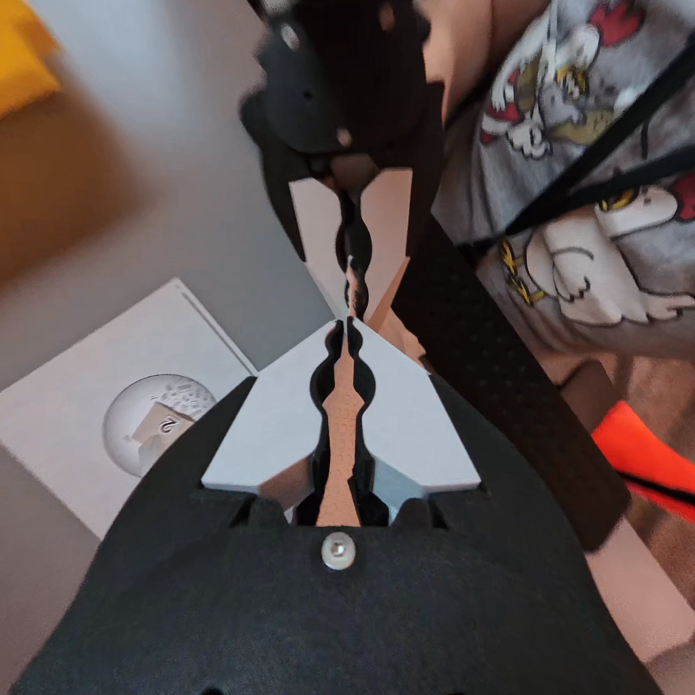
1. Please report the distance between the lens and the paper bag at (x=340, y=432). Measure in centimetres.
26.2 centimetres
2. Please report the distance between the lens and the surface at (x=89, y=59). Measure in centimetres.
23.8 centimetres
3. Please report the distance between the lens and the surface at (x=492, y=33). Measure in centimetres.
27.8 centimetres
